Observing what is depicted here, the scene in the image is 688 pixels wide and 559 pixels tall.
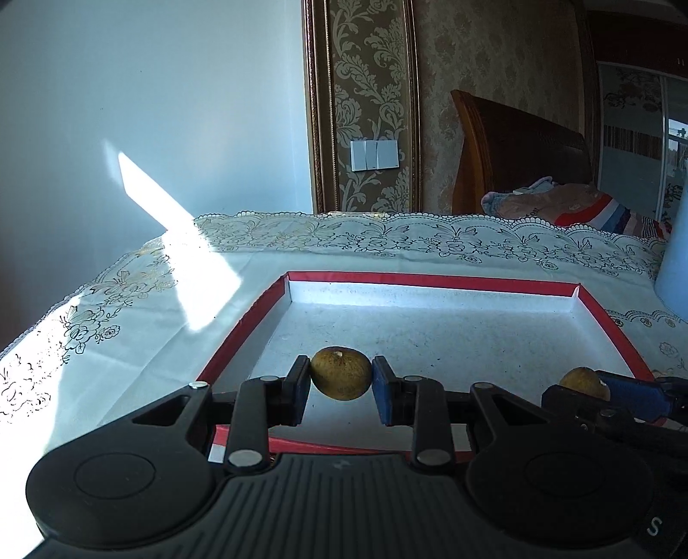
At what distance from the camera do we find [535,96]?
1356 millimetres

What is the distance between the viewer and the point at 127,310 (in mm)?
325

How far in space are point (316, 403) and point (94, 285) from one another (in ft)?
1.37

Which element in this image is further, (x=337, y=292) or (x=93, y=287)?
(x=93, y=287)

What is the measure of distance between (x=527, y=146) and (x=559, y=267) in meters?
1.25

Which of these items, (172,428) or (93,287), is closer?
(172,428)

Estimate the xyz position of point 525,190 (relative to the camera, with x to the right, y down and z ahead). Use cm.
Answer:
(82.6, -42.7, 122.1)

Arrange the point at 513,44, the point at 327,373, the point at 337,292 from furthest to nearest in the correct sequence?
the point at 513,44
the point at 337,292
the point at 327,373

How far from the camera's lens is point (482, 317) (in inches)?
11.22

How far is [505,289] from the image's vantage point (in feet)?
0.95

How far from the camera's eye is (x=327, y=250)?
1.519 ft

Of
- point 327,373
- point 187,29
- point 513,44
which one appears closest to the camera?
point 327,373

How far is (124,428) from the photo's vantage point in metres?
0.06

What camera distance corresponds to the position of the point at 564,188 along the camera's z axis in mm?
1291

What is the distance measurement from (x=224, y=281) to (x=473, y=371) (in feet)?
1.00

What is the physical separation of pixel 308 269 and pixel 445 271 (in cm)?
17.2

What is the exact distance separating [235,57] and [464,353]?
2.779ft

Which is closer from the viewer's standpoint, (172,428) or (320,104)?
(172,428)

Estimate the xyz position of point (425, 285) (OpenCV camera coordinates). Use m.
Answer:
(0.080, -0.001, 0.294)

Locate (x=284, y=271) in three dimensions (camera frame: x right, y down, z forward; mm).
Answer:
(-71, -19, 402)

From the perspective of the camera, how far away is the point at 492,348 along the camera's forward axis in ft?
0.81

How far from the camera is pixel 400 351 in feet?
0.83

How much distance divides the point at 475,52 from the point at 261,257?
1.32m
